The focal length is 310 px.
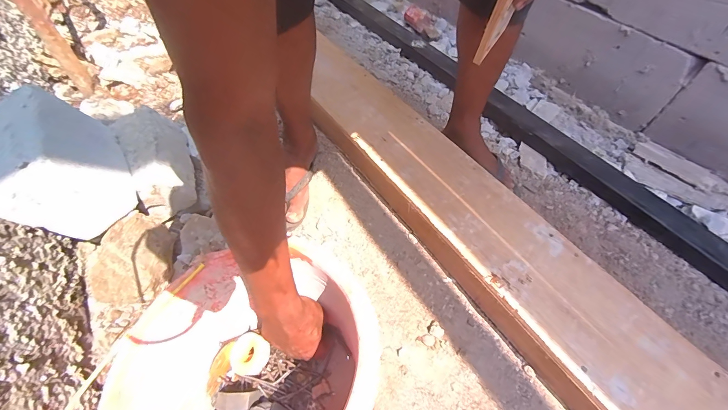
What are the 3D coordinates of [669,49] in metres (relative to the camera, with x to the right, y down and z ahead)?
(0.655, -0.334, 0.674)

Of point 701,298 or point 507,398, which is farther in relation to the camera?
point 701,298

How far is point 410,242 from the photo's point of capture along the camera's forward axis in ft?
1.973

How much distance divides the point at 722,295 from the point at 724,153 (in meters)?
0.319

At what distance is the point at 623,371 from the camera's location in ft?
1.371

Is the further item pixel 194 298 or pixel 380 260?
pixel 380 260

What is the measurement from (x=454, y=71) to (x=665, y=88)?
0.485 meters

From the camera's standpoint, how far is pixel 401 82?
0.967 meters

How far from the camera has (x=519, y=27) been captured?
1.679 ft

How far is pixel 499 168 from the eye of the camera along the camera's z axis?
68.4 cm

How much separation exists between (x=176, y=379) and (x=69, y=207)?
0.920 ft

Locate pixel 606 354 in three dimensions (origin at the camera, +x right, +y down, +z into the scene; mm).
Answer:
(332, 204, 429)

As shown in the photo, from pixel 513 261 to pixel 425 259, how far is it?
0.486 feet

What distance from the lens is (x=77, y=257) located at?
0.551 m

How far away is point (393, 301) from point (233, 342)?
0.832ft

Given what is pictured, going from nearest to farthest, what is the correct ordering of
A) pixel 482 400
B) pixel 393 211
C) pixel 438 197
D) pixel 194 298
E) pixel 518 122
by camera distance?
pixel 194 298 < pixel 482 400 < pixel 438 197 < pixel 393 211 < pixel 518 122

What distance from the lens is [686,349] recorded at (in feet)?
1.431

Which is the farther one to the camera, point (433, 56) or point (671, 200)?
point (433, 56)

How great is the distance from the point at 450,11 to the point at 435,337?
1062 mm

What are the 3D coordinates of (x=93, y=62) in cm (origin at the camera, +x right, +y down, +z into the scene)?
(-77.8, -41.1, 90.4)

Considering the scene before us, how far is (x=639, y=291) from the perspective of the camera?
1.817 ft

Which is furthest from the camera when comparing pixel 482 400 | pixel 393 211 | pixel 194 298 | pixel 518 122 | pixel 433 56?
pixel 433 56

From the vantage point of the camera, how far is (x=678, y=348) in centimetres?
43.6
